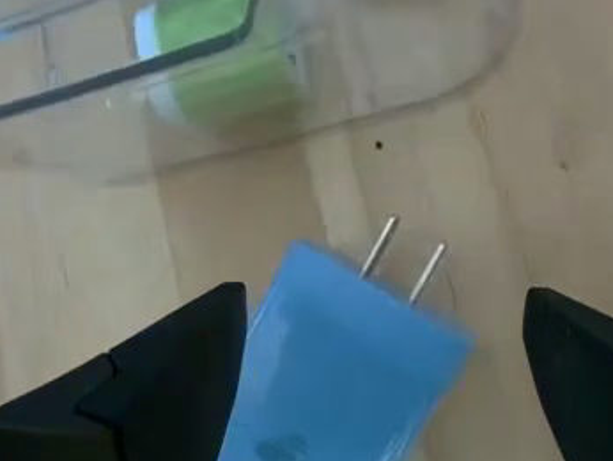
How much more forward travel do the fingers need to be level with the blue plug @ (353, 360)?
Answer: about 0.9 cm
